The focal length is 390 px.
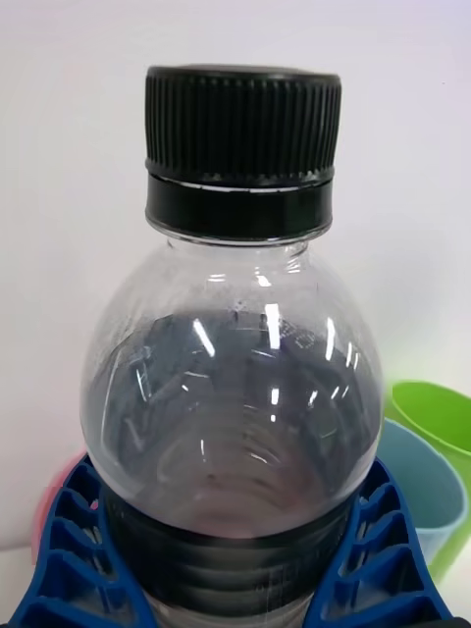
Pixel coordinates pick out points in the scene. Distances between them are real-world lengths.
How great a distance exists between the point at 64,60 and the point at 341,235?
306 millimetres

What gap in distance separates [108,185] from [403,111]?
1.023 ft

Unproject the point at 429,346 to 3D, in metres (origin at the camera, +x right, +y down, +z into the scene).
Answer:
(0.285, 0.045, 0.561)

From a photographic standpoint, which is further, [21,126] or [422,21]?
[422,21]

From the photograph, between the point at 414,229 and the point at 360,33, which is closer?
the point at 360,33

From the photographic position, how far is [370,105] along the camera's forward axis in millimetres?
386

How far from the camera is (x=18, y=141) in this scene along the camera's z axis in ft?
0.960

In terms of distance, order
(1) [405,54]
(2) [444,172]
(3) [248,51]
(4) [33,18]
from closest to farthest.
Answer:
1. (4) [33,18]
2. (3) [248,51]
3. (1) [405,54]
4. (2) [444,172]

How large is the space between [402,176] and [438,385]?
0.303 m

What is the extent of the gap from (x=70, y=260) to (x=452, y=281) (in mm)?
479

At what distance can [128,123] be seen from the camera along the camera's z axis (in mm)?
318

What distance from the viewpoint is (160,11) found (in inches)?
11.63

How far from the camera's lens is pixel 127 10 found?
0.945 ft

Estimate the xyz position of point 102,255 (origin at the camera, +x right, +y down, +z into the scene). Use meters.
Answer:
(-0.120, -0.055, 0.351)

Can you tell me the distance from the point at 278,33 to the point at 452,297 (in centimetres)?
40.1

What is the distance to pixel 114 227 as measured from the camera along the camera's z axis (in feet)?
1.131

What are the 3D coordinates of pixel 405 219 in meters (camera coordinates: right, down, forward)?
(0.203, -0.115, 0.454)

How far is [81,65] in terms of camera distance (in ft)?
0.954

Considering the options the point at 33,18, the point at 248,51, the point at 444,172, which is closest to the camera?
the point at 33,18

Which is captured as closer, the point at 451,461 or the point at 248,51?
the point at 248,51

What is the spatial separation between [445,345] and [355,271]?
0.746 ft

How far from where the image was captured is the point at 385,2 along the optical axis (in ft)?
1.157

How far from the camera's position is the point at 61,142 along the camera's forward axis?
305 millimetres
